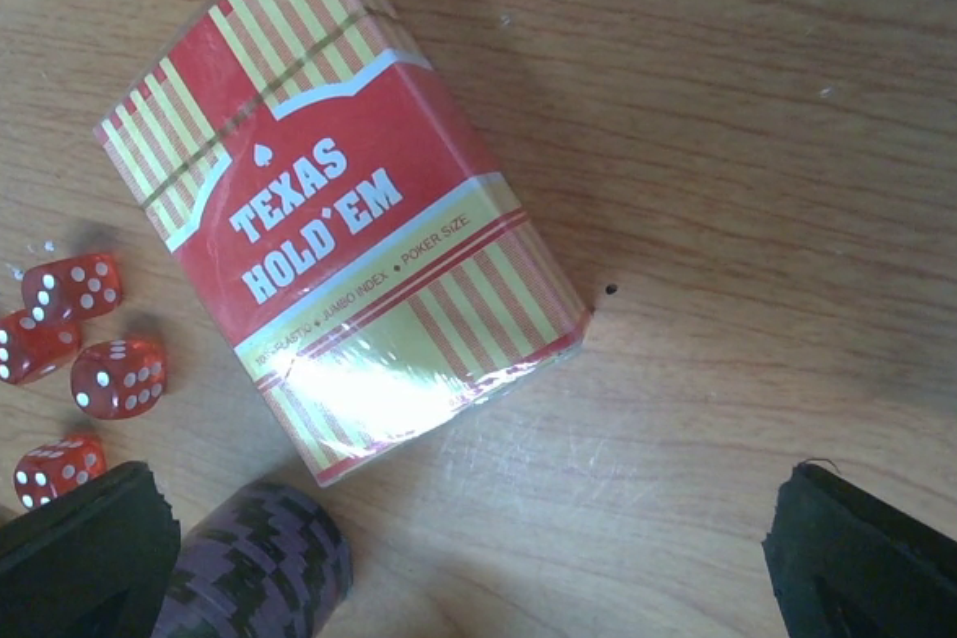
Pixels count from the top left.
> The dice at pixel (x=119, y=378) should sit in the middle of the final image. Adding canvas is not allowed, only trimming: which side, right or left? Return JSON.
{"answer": "right"}
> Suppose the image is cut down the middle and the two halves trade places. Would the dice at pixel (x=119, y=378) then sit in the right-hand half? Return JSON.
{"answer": "yes"}
